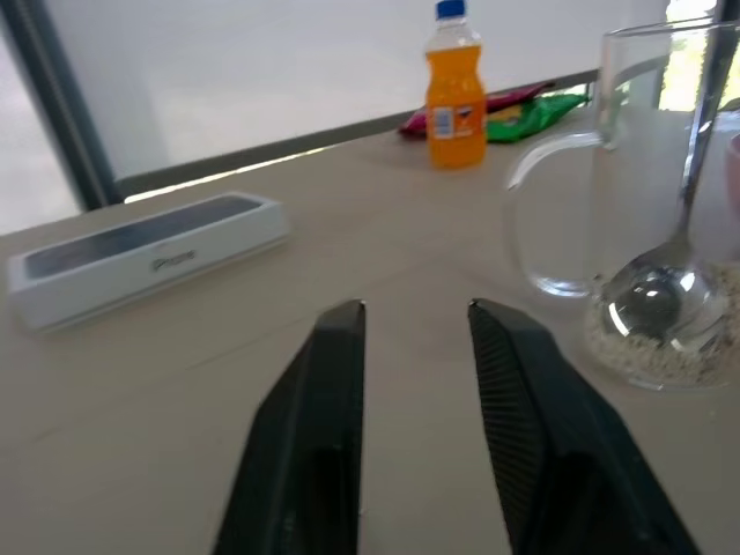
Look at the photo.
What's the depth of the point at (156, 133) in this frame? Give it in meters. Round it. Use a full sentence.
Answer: The point at (156, 133) appears at a camera distance of 0.67 m.
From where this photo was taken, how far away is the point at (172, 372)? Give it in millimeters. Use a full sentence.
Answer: Seen from the camera, the point at (172, 372) lies at a depth of 217 mm.
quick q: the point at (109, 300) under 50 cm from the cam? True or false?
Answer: True
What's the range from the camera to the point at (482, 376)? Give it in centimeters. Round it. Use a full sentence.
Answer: From the viewpoint of this photo, the point at (482, 376) is 9 cm away.
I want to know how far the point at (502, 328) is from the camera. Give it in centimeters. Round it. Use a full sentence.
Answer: In this image, the depth of the point at (502, 328) is roughly 8 cm.
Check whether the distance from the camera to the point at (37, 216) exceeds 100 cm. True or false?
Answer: False
